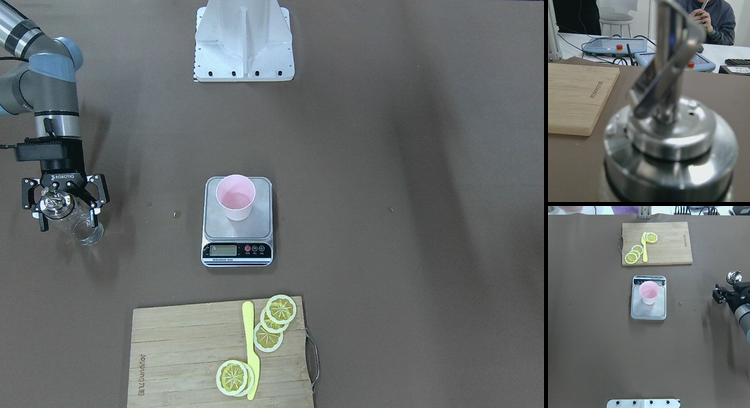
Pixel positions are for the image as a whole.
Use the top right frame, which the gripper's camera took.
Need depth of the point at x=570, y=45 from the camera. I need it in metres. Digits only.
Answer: 1.016
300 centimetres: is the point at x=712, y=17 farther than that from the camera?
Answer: No.
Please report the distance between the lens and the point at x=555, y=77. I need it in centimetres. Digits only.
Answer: 43.4
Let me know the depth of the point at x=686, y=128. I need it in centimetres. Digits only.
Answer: 13.0
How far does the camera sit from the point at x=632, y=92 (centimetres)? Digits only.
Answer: 13.8
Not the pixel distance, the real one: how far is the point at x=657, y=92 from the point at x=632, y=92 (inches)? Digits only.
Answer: 1.0
